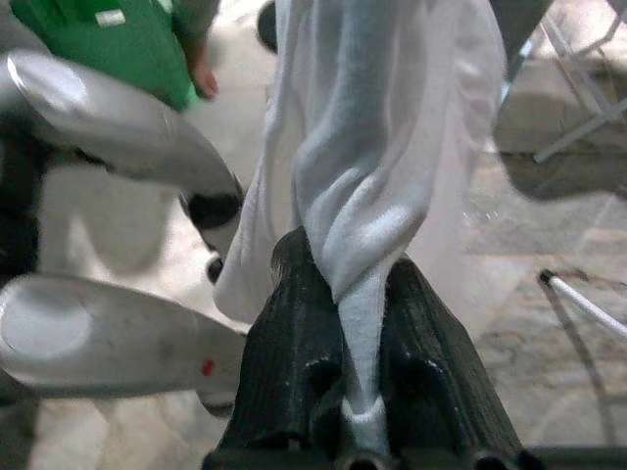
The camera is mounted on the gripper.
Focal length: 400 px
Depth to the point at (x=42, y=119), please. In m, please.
0.328 metres
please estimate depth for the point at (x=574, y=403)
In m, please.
0.830 metres
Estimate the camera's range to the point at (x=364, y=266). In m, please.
0.062 metres
